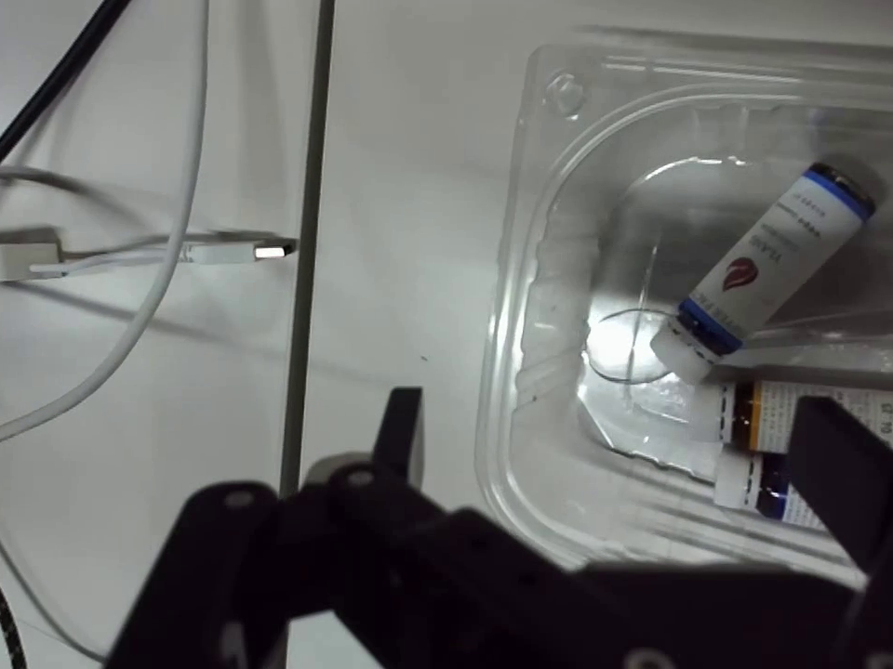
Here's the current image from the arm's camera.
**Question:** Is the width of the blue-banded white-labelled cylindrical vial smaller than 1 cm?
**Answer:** no

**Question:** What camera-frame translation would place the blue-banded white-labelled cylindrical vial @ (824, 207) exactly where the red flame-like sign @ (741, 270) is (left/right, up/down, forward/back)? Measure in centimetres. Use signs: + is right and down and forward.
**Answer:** -2.1, 1.8, 1.1

